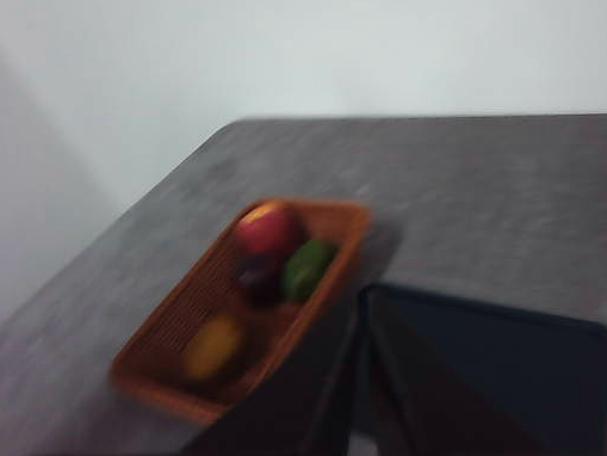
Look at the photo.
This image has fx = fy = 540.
How would you describe where the flat black rectangular tray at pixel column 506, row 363 is, relative to the fingers, on all three gripper axes?
A: right: 13.2 centimeters, up: 25.9 centimeters, forward: 29.1 centimeters
B: right: 13.2 centimeters, down: 25.9 centimeters, forward: 29.1 centimeters
C: left: 13.2 centimeters, up: 25.9 centimeters, forward: 29.1 centimeters
D: left: 13.2 centimeters, down: 25.9 centimeters, forward: 29.1 centimeters

B

